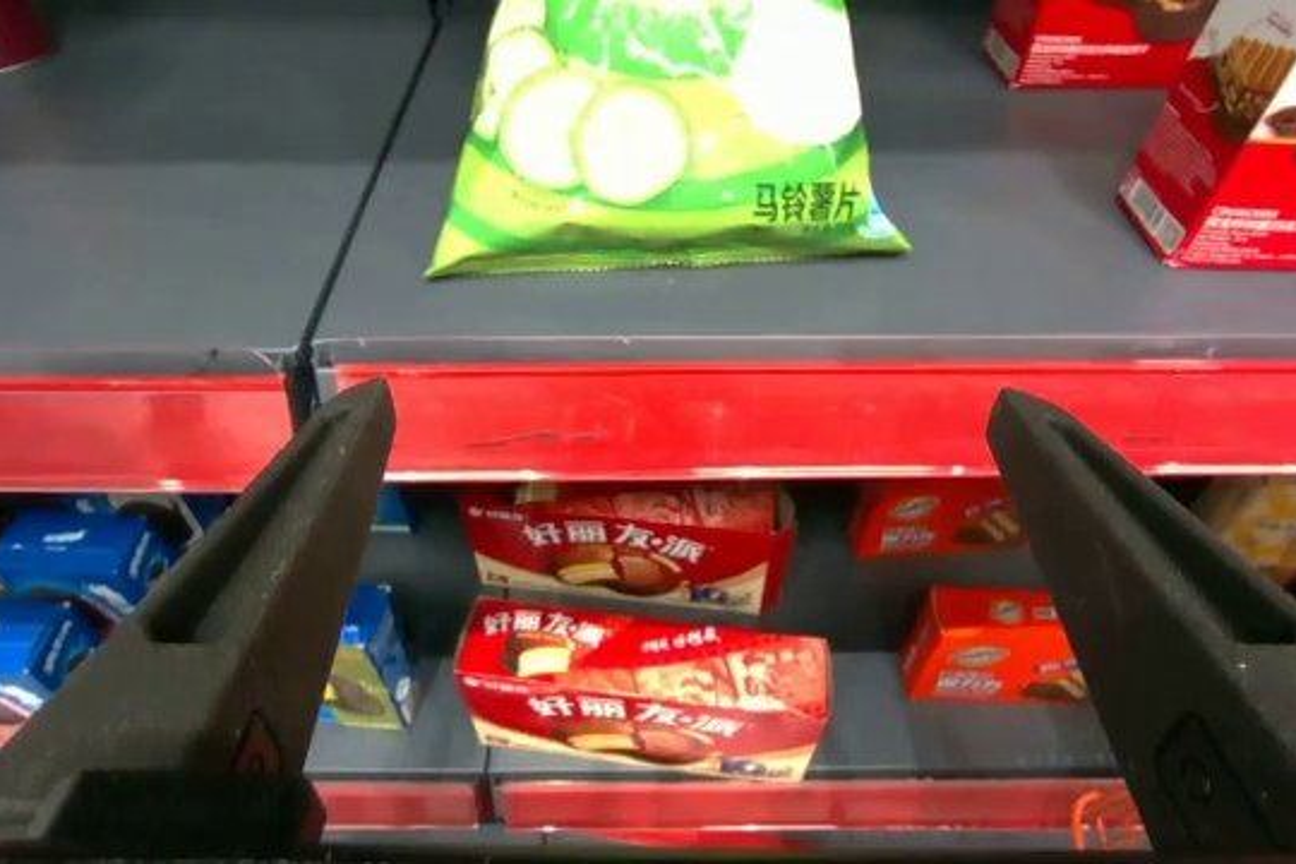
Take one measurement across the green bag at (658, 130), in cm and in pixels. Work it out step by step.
Actual size: about 13.4 cm
Opposite edges: (468, 138), (859, 123)
Apparent size = sqrt((859 - 468)^2 + (138 - 123)^2) = 391 px
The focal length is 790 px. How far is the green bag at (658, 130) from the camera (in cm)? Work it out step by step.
Distance from the camera = focal length * actual size / apparent size = 790 * 13.4 / 391 = 27.1 cm
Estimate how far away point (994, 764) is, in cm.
58.2
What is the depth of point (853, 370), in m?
0.260
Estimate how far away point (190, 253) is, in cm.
30.5
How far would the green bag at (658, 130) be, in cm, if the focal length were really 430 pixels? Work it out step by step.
Distance from the camera = focal length * actual size / apparent size = 430 * 13.4 / 391 = 14.7 cm
